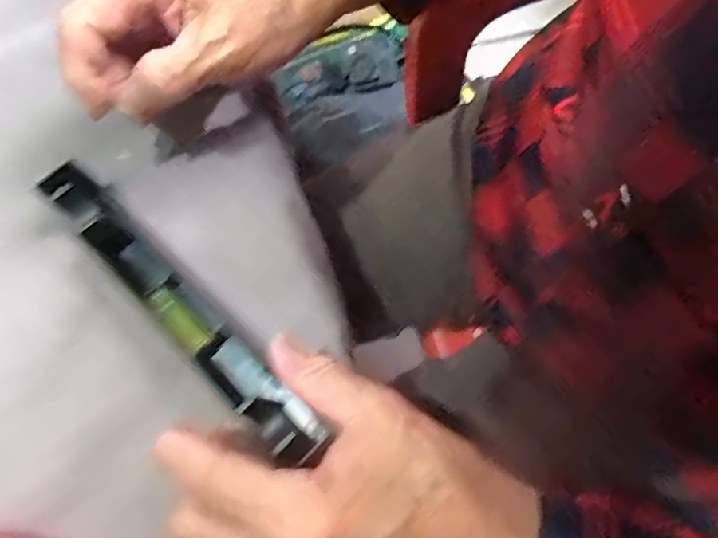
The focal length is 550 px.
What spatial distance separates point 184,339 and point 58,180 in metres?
0.104

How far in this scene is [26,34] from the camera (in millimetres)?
371

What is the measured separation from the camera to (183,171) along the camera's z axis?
0.325 m

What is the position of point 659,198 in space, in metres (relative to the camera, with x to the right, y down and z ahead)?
(0.122, -0.029, 0.208)

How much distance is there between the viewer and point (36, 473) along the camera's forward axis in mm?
281

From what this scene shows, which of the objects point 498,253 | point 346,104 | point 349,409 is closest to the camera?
point 349,409

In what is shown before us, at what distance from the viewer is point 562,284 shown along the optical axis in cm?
29.1

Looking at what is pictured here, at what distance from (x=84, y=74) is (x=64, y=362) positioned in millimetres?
143

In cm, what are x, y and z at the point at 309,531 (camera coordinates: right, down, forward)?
(-1.5, 8.7, 18.4)

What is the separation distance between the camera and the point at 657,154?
20.2 cm

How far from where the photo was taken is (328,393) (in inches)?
8.73

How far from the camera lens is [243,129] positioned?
331 millimetres

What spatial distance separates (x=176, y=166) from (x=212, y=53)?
8.1 cm

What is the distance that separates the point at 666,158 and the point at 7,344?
0.326 metres

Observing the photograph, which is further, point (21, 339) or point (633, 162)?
point (21, 339)

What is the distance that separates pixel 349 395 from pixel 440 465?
44mm

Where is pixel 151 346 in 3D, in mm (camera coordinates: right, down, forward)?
(-103, 40, 294)

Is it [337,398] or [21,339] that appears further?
[21,339]

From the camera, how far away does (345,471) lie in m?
0.198

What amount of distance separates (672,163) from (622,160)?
0.098 ft

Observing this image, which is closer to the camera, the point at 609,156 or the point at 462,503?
the point at 462,503

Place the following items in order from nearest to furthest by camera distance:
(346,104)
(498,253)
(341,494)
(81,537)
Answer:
(341,494) < (81,537) < (498,253) < (346,104)

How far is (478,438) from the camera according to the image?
13.55 inches
